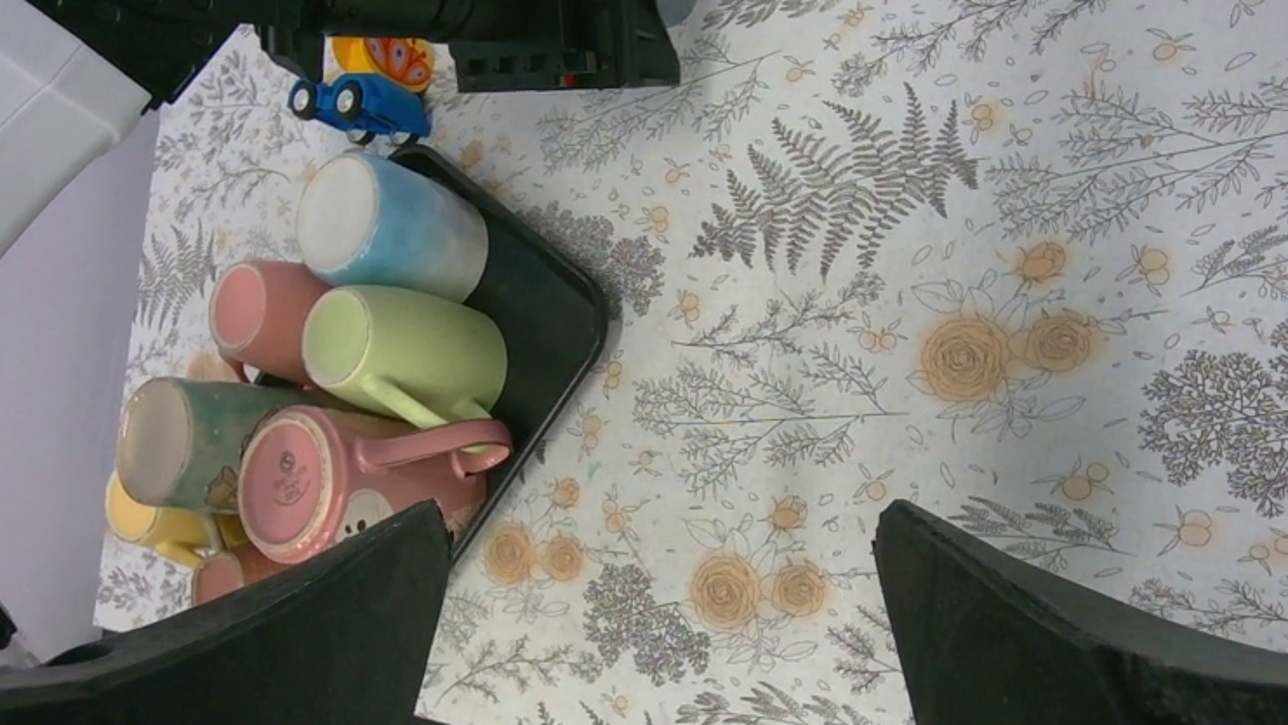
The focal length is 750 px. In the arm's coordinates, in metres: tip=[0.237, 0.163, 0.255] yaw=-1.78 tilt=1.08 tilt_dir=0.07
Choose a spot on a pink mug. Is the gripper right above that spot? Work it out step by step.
Pink mug: at (265, 294)
Spot straight below the gripper: (901, 524)
Offset right in the picture: about -0.343 m
Offset up in the picture: about 0.139 m
Picture right, in the arm's axes = (cos(yaw), sin(yaw)) = (cos(-1.78), sin(-1.78)) = (-0.208, -0.978)
Picture up, in the arm's axes = (-sin(yaw), cos(yaw)) = (0.978, -0.208)
Move = offset right * picture right + offset up * picture up = -0.343 * (-0.208, -0.978) + 0.139 * (0.978, -0.208) = (0.207, 0.307) m
Goal = tip + move = (0.237, 0.163) + (0.207, 0.307) = (0.444, 0.470) m
Distance to move = sqrt(0.207^2 + 0.307^2) = 0.370 m
Lined up (within 0.02 m)? 0.370 >= 0.02, so no
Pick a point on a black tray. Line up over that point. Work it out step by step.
Black tray: at (541, 299)
Spot straight below the gripper: (901, 524)
Offset right in the picture: about -0.216 m
Offset up in the picture: about 0.144 m
Picture right, in the arm's axes = (cos(yaw), sin(yaw)) = (cos(-1.78), sin(-1.78)) = (-0.208, -0.978)
Picture up, in the arm's axes = (-sin(yaw), cos(yaw)) = (0.978, -0.208)
Move = offset right * picture right + offset up * picture up = -0.216 * (-0.208, -0.978) + 0.144 * (0.978, -0.208) = (0.186, 0.181) m
Goal = tip + move = (0.237, 0.163) + (0.186, 0.181) = (0.423, 0.344) m
Distance to move = sqrt(0.186^2 + 0.181^2) = 0.260 m
Lined up before moving (within 0.02 m)? 0.260 >= 0.02, so no
